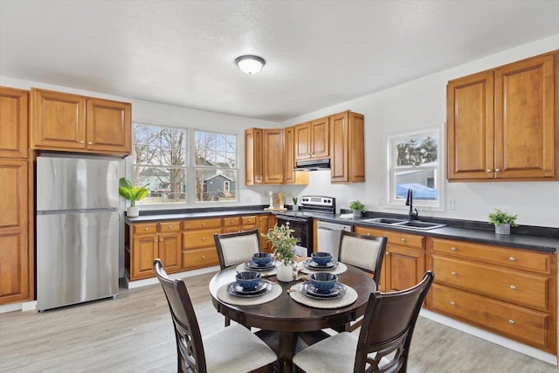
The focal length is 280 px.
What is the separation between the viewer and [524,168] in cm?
238

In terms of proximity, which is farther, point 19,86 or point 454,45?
point 19,86

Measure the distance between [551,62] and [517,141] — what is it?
644mm

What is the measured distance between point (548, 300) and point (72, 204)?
457cm

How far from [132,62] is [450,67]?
11.5ft

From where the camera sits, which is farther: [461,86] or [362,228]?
[362,228]

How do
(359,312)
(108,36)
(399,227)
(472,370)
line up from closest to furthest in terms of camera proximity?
1. (359,312)
2. (472,370)
3. (108,36)
4. (399,227)

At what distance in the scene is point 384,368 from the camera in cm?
133

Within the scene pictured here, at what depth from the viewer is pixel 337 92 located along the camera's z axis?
3951mm

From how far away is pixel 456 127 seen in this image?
279 centimetres

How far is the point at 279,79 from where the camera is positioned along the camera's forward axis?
3432 millimetres

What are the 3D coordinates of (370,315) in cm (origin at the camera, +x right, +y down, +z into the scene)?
(37, 52, 112)

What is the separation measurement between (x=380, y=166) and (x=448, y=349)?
2312mm

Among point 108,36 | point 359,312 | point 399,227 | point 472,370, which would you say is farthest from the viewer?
point 399,227

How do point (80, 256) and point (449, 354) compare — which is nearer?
point (449, 354)

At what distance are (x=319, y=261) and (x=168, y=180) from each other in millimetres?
3405

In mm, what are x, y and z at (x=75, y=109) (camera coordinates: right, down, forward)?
(-2407, -907, 3271)

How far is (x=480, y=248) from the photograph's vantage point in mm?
2426

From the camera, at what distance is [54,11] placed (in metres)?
2.10

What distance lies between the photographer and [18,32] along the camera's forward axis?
2377 mm

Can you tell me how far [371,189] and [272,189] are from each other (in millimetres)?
2263

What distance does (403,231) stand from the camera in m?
2.95

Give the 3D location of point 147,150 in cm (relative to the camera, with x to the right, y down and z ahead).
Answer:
(-211, -57, 442)
